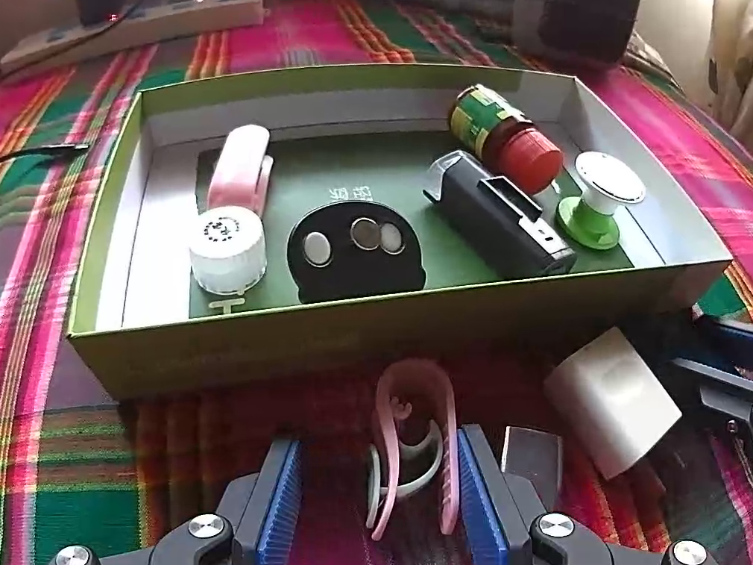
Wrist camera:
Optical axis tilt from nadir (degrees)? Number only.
41
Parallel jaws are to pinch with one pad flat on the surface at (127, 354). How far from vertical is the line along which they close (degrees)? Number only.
89
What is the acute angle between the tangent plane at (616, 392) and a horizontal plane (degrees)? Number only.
3
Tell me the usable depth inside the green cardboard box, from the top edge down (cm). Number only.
3.3
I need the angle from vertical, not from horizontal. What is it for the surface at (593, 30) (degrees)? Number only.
4
